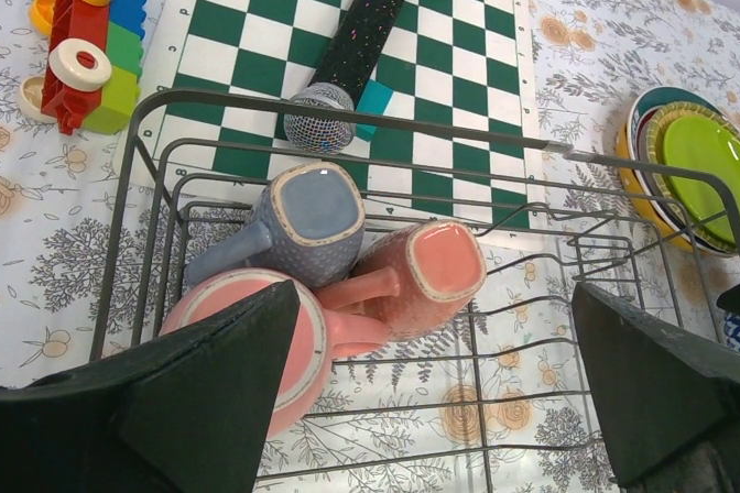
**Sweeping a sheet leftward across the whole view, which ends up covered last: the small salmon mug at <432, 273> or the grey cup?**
The grey cup.

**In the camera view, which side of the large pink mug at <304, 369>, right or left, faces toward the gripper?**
Right.

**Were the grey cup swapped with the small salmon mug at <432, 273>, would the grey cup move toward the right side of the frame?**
Yes.

